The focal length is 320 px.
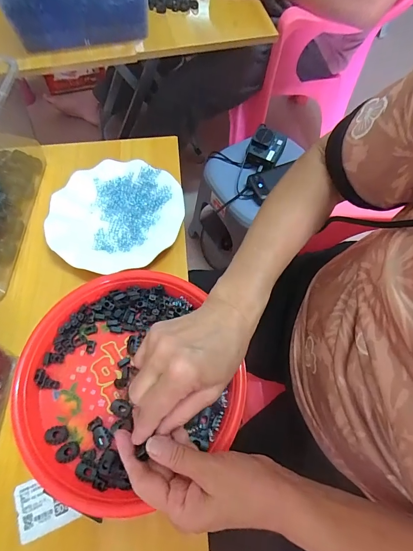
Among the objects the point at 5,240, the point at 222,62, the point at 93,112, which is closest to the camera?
the point at 5,240

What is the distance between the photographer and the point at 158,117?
36.62 inches

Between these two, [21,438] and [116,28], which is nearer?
[21,438]

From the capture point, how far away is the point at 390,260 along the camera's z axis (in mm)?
256

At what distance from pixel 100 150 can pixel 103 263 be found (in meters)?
0.232

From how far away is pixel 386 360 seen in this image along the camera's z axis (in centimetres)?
26.2

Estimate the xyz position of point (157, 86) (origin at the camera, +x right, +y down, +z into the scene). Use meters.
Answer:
(-0.127, -0.489, 0.823)

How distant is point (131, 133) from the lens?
3.265ft

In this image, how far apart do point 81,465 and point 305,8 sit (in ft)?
2.937

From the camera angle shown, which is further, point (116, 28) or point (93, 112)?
point (93, 112)

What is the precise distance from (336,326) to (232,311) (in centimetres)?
12.6

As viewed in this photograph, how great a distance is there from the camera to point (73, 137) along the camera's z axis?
1.294 metres

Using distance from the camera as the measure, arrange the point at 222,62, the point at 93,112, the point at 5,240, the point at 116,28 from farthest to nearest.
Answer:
1. the point at 93,112
2. the point at 222,62
3. the point at 116,28
4. the point at 5,240

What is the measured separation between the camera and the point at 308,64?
0.840 m

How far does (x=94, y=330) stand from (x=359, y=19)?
84.0 cm

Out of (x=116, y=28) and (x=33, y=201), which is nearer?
(x=33, y=201)

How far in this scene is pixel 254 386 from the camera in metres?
0.533

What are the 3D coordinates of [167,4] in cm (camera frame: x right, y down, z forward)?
(-8.8, -60.5, 70.8)

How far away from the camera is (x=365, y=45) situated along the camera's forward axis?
86.1 centimetres

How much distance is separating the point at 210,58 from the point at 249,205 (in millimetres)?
358

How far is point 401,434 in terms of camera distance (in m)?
0.245

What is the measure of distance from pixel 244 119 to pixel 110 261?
765 millimetres

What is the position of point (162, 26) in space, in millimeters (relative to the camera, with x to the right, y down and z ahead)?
(-95, -529, 673)
